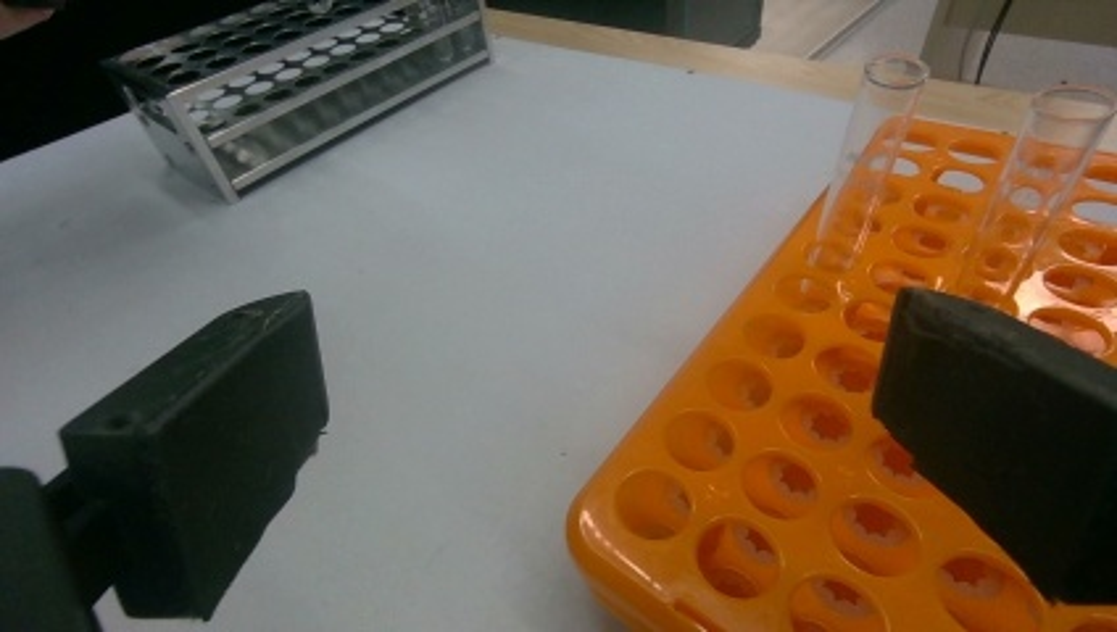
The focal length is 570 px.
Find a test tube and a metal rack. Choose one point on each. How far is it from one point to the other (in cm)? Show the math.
Test tube: at (894, 77), depth ≈ 14.4 cm
Metal rack: at (248, 88), depth ≈ 35.2 cm
Gap across the image ≈ 28.8 cm
Depth gap = 35.2 - 14.4 = 20.8 cm
Total distance = sqrt(gap across the image^2 + depth gap^2) = sqrt(28.8^2 + 20.8^2) = 35.5 cm
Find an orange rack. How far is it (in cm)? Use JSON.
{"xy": [757, 520], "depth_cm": 13.7}
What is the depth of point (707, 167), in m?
0.335
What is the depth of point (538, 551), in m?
0.188
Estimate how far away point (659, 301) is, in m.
0.262
